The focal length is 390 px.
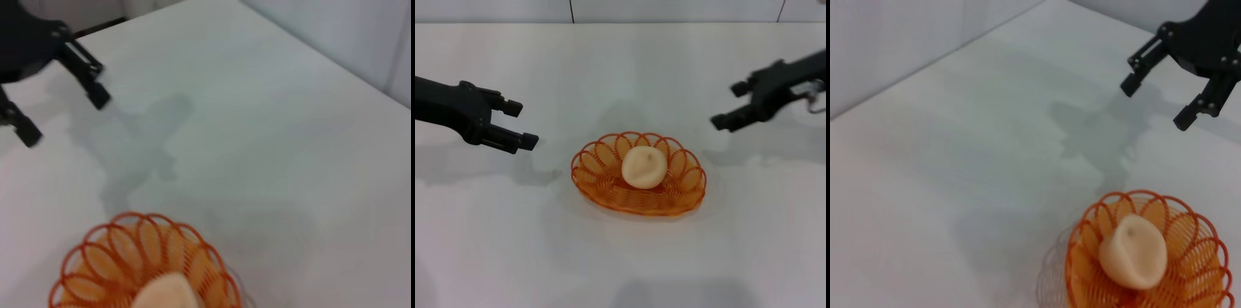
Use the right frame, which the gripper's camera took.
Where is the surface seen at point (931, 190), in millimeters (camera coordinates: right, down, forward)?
(-102, 36, 402)

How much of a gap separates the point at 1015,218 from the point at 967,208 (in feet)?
0.16

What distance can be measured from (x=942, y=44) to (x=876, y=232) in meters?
0.33

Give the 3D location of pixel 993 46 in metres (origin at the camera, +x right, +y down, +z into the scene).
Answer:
(-0.064, -0.188, 0.670)

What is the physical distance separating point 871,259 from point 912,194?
3.13 inches

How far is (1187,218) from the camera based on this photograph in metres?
0.39

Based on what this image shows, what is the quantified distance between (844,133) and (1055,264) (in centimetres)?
27.3

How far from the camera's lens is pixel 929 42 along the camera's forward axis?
1.811 ft

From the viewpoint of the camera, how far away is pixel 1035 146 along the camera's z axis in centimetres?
49.0

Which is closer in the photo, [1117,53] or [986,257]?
[986,257]

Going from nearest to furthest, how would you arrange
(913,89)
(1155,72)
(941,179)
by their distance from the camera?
(941,179)
(913,89)
(1155,72)

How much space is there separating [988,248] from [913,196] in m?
0.09

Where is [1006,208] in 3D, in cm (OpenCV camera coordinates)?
(-2.5, 5.4, 40.4)

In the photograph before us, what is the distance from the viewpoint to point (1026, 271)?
35.4cm

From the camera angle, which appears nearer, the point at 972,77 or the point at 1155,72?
the point at 972,77

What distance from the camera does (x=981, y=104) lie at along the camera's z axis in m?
0.53

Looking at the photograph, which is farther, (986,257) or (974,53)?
(974,53)

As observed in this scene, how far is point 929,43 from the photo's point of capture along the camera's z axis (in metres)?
0.55

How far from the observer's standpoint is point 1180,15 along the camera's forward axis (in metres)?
0.82

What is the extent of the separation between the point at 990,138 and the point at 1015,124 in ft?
0.16

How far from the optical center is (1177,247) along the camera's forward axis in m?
0.38

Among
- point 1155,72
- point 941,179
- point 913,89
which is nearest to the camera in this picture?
point 941,179

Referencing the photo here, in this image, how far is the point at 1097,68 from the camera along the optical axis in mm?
685
